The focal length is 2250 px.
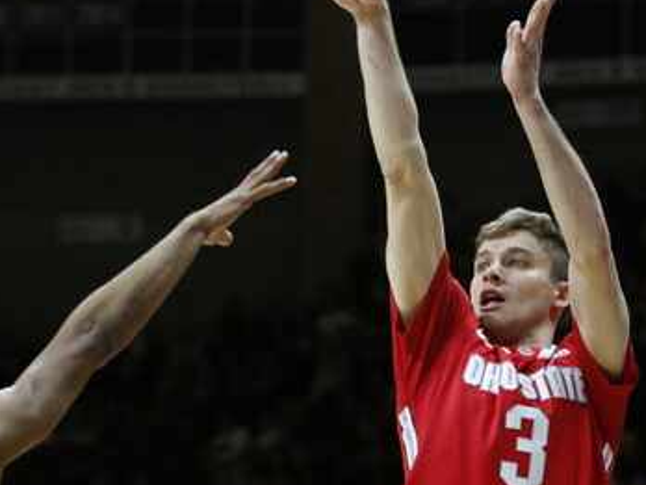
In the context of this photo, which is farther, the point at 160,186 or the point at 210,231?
the point at 160,186

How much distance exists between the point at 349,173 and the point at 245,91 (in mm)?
1491

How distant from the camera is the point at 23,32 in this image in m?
23.3

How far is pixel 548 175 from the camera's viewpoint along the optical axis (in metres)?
4.88

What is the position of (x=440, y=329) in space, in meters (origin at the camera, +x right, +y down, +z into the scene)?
(0.26, 0.20, 5.07)

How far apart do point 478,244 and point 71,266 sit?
1974 cm

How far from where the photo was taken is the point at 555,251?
5.15 metres

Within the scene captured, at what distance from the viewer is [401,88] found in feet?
16.7

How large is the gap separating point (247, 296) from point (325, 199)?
1.41 meters

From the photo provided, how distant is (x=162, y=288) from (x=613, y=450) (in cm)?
112

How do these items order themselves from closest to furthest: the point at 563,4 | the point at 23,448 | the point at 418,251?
1. the point at 23,448
2. the point at 418,251
3. the point at 563,4

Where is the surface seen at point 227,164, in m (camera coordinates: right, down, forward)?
(-1.04, -0.85, 24.54)

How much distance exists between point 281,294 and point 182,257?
1972 cm

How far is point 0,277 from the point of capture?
24945 millimetres

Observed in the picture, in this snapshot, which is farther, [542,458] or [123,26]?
[123,26]

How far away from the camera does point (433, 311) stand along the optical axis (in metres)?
5.08

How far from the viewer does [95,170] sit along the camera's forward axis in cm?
2481

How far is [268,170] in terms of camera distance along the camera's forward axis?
500 cm

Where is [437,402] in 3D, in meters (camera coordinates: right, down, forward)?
(0.25, 0.35, 4.99)

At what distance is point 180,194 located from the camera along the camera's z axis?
81.2ft

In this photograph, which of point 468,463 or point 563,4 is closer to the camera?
point 468,463

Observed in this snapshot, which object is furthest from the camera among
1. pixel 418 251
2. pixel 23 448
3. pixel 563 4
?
pixel 563 4

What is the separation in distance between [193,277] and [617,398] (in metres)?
20.0
